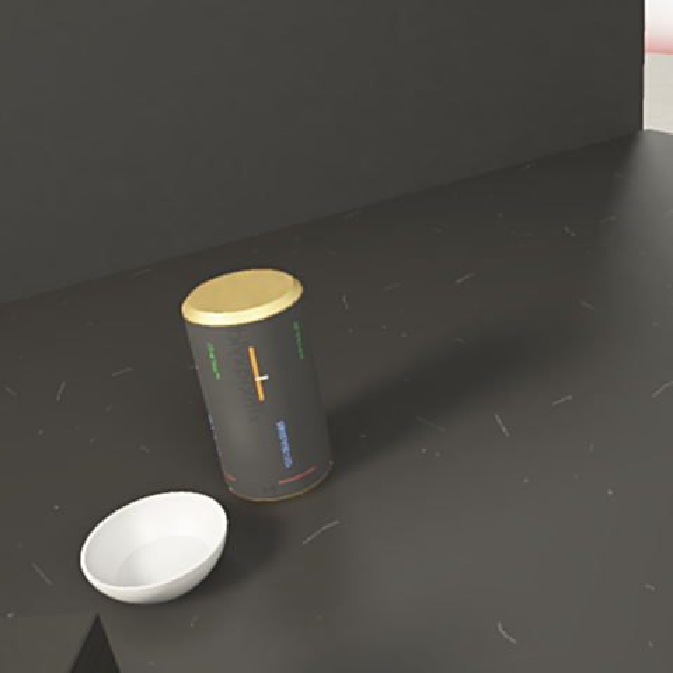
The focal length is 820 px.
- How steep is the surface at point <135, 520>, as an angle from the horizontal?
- 64 deg.
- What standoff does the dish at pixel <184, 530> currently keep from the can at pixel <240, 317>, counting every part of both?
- 1.0 inches.
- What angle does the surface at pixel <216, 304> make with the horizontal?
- 0 deg.
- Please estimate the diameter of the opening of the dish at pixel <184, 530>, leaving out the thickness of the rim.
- 2.8 inches.
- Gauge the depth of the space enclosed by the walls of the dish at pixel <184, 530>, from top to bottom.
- 0.8 inches.
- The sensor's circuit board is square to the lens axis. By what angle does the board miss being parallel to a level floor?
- 64 deg.
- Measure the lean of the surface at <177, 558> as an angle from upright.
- 90 deg.
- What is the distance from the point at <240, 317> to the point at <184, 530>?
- 5.0 inches.
